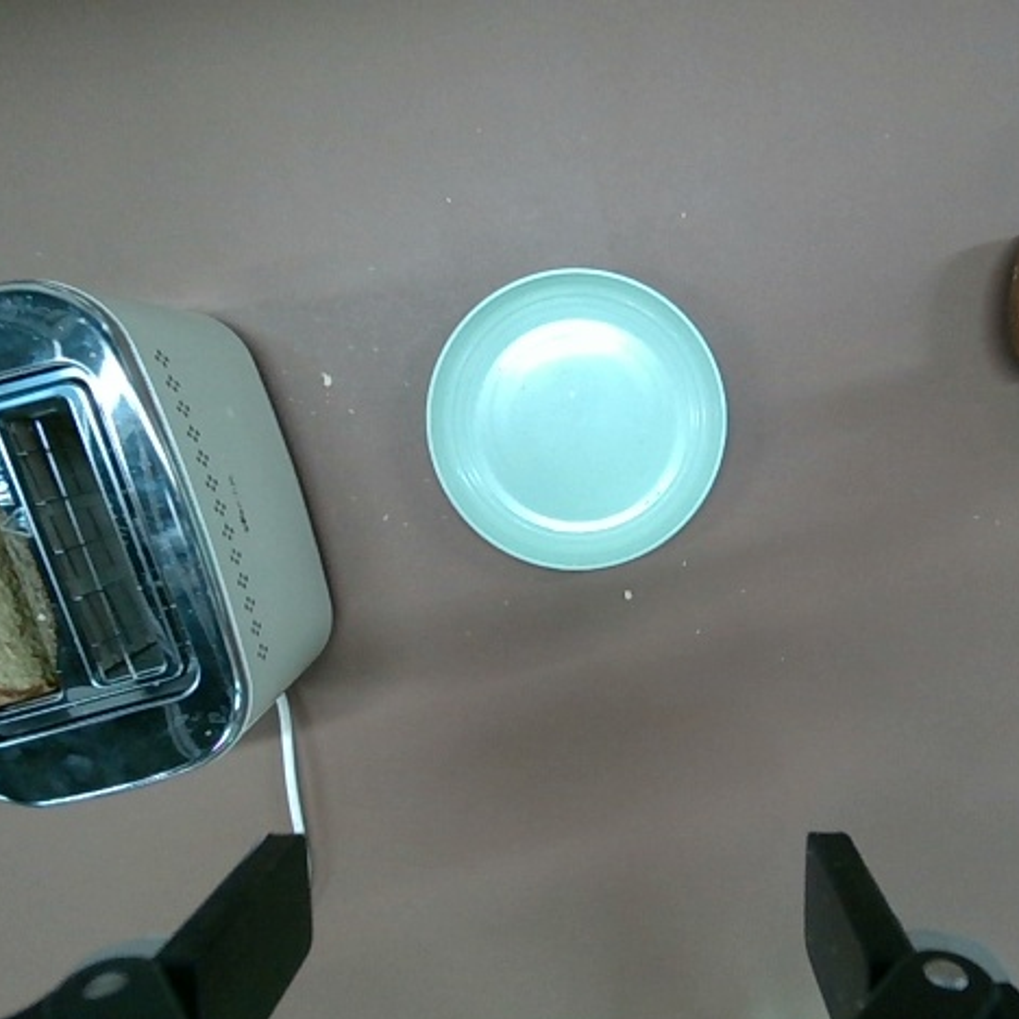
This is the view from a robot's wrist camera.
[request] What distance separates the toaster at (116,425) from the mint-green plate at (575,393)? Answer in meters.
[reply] Around 0.28 meters
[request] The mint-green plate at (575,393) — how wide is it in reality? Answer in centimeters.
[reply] Around 20 centimeters
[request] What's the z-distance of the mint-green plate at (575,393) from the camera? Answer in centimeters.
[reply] Around 58 centimeters
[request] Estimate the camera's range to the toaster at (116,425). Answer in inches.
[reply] Around 15 inches
